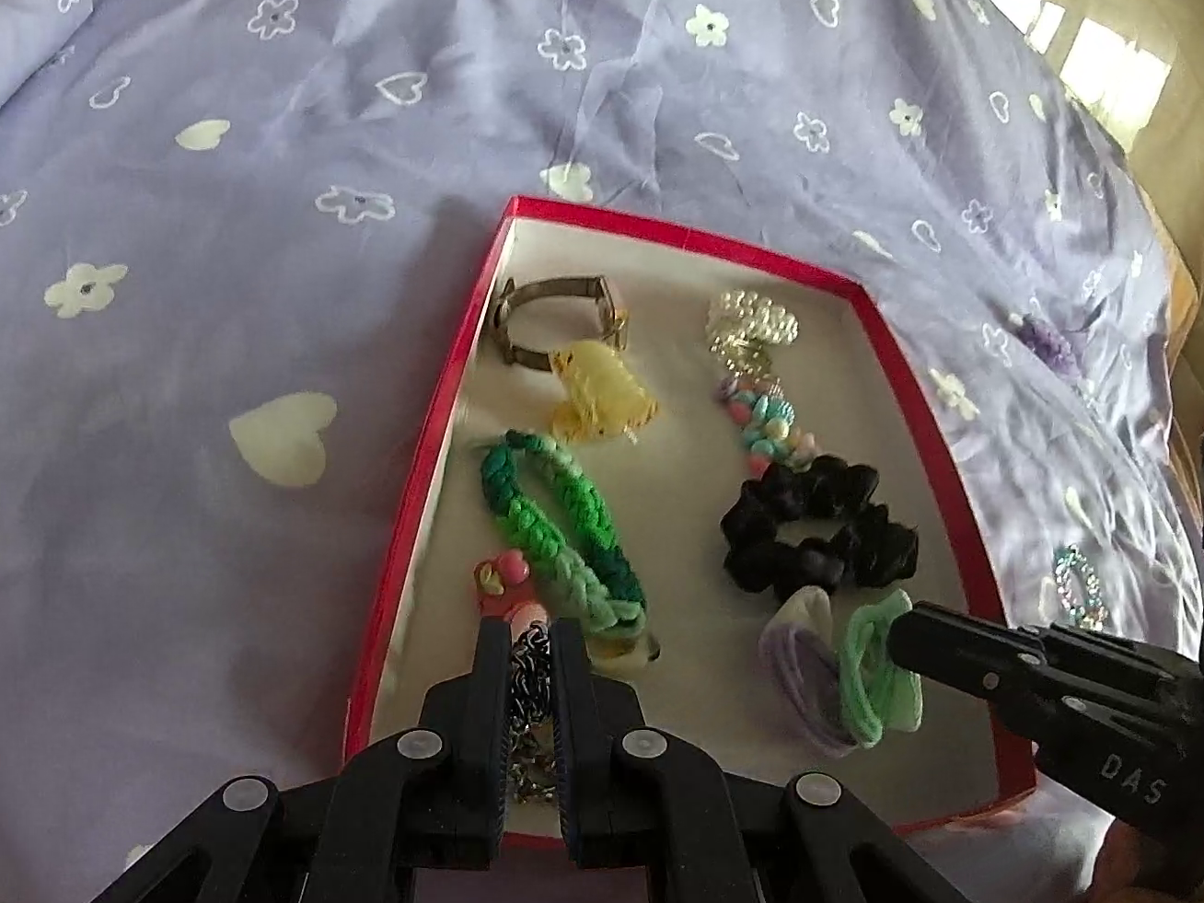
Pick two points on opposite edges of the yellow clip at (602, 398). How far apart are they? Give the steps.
True size ≈ 3.5 cm
Edge pixels: (602, 342), (602, 439)
Size in pixels = 439 − 342 = 97 px
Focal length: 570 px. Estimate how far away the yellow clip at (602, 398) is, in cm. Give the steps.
Distance from the camera = focal length × true size ÷ size in pixels = 570 × 3.5 ÷ 97 = 20.6 cm
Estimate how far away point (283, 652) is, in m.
0.136
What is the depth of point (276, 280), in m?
0.217
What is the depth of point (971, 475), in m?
0.244
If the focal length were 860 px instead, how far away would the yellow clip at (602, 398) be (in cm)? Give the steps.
Distance from the camera = focal length × true size ÷ size in pixels = 860 × 3.5 ÷ 97 = 31.0 cm
